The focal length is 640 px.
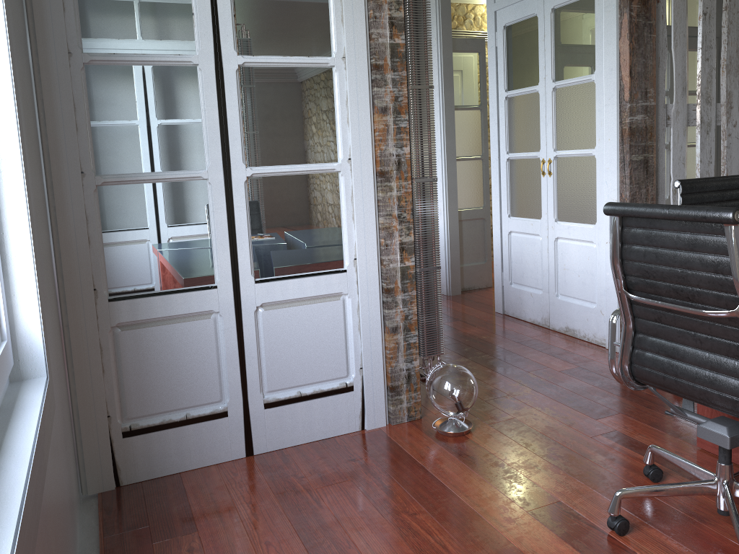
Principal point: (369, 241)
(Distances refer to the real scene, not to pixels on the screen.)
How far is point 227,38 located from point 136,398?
4.66ft

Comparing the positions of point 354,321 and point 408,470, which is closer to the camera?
point 408,470

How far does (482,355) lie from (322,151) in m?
1.78

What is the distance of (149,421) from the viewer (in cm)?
247

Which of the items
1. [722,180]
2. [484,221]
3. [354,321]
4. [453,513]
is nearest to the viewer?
[453,513]

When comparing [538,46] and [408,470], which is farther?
[538,46]

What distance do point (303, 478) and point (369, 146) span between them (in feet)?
4.46

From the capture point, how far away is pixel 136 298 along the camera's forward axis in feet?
7.87

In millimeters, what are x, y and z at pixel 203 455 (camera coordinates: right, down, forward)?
(-663, 858, 2557)

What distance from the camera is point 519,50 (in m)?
4.32

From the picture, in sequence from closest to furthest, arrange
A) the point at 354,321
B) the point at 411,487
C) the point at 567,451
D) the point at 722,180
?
the point at 411,487, the point at 567,451, the point at 354,321, the point at 722,180

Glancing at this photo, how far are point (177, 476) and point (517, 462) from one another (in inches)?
52.2

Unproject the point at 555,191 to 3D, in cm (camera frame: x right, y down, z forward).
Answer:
(120, -32, 411)

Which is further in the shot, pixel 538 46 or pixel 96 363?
pixel 538 46

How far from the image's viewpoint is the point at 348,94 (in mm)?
2652

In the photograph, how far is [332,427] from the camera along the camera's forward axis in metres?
2.77

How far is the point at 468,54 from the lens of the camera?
5466mm

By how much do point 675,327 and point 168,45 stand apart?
1.98 m

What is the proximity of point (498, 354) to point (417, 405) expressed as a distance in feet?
3.46

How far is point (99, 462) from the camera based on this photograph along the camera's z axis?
2.39 meters

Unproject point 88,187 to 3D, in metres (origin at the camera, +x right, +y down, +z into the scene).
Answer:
(-1.01, -0.19, 2.30)

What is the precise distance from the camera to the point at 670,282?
1.80 meters

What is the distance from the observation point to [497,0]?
446 cm
